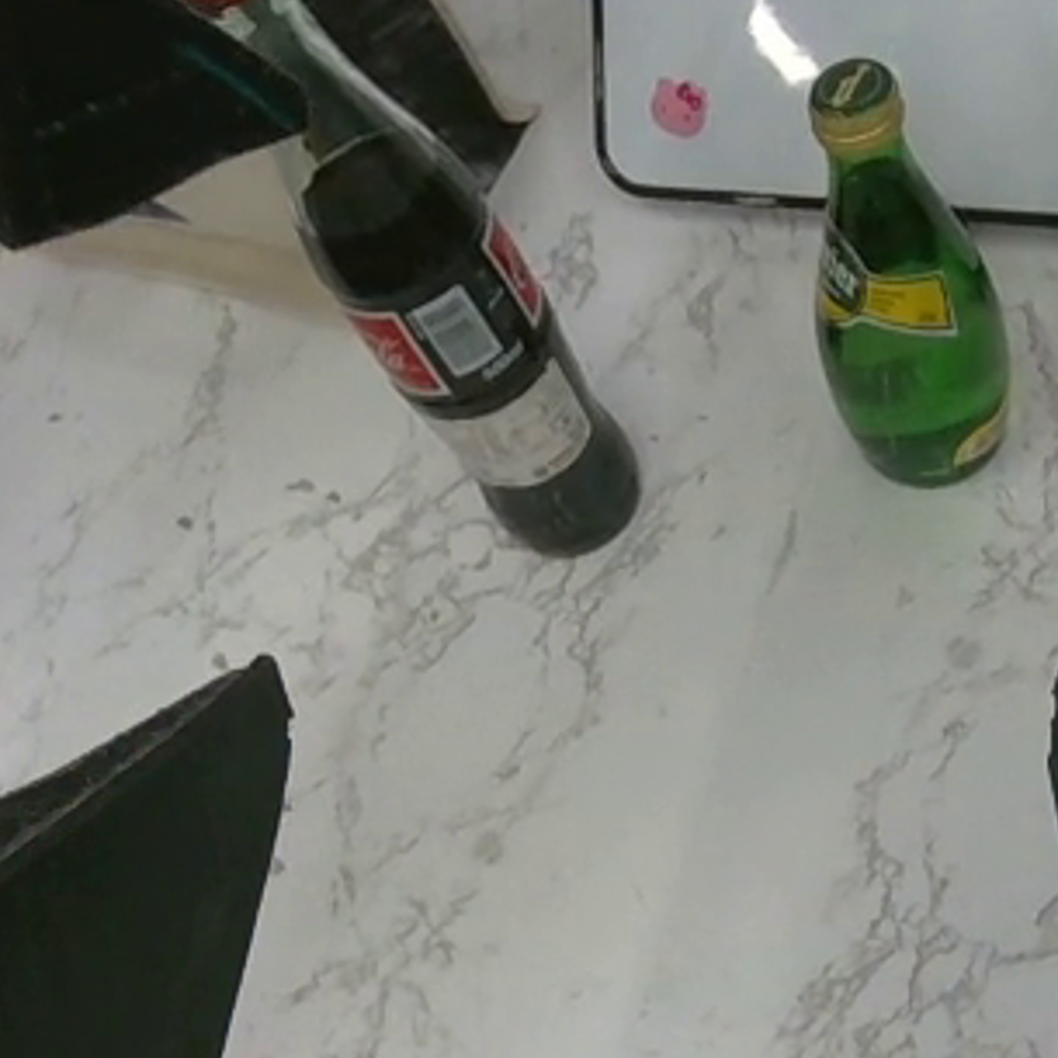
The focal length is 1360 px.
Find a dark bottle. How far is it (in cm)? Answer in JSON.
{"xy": [428, 275], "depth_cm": 43.2}
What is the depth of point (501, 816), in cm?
52.3
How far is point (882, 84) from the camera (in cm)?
40.2
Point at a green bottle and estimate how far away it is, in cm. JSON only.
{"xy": [914, 352], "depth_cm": 47.0}
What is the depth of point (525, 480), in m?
0.523
